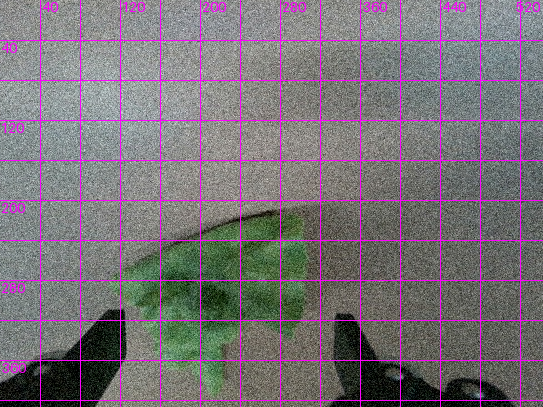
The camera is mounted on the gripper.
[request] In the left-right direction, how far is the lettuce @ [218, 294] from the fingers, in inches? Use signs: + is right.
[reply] -0.3
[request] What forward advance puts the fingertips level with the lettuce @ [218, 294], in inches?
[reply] 0.9
